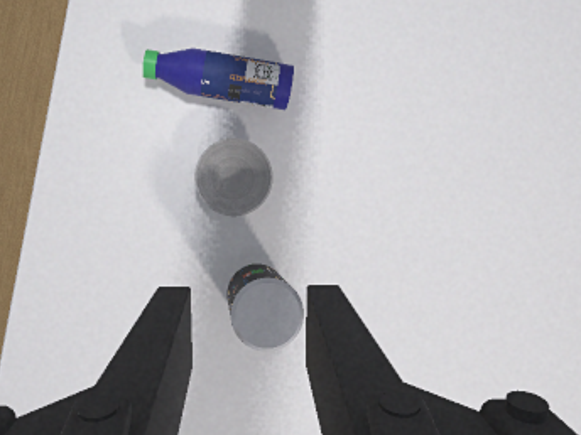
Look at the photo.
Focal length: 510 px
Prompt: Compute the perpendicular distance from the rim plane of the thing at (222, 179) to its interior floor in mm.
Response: 33 millimeters

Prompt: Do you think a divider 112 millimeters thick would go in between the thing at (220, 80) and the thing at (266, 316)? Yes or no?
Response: Yes

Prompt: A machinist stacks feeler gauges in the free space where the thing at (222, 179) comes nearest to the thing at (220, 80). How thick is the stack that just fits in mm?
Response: 41 millimeters

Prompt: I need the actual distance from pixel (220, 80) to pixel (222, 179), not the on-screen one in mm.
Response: 110 millimeters

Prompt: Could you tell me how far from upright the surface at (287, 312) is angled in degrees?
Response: 90°

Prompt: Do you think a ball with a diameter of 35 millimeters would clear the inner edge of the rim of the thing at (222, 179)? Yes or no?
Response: Yes

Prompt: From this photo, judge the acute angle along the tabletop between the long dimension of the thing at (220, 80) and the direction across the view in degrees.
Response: 9°

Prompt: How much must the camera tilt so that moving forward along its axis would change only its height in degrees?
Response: 9°

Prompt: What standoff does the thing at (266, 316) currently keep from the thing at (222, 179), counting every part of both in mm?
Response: 56 millimeters

